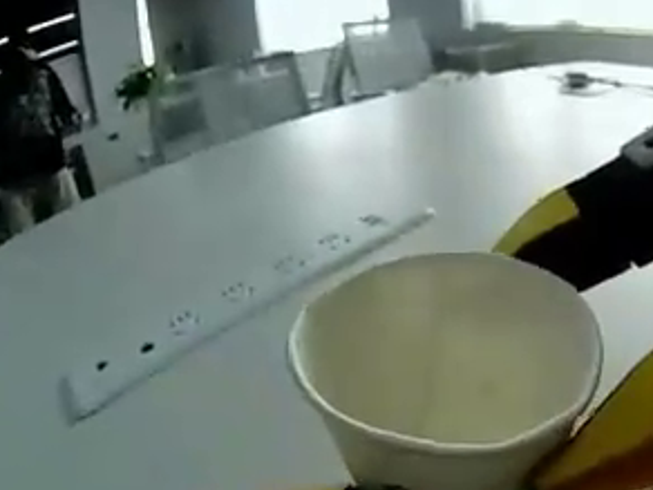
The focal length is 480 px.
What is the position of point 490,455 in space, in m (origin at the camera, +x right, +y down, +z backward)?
(0.027, 0.036, -0.072)

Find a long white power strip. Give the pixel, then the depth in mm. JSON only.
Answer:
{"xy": [233, 300], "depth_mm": 306}

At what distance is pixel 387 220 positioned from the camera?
1.224 ft

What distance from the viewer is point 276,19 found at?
388.4 cm

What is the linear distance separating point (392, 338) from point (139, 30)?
587.3 cm

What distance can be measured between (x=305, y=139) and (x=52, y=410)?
582 millimetres

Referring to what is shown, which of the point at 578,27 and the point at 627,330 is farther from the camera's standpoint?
the point at 578,27

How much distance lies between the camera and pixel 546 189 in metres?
0.379

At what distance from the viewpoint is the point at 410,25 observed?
2.082 metres

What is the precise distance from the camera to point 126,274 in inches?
15.51

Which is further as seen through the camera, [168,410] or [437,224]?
[437,224]

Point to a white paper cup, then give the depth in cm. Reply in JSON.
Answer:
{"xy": [448, 408], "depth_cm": 12.0}

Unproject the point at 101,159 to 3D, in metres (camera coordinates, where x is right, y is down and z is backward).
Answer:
(-1.339, -0.504, -2.533)

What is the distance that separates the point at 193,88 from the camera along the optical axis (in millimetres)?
1848

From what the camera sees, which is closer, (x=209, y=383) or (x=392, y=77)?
(x=209, y=383)

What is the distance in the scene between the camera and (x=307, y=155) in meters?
0.637

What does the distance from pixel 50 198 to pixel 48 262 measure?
204.6cm

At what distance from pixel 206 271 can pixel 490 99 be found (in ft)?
2.274

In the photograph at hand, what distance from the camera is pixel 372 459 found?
85 millimetres
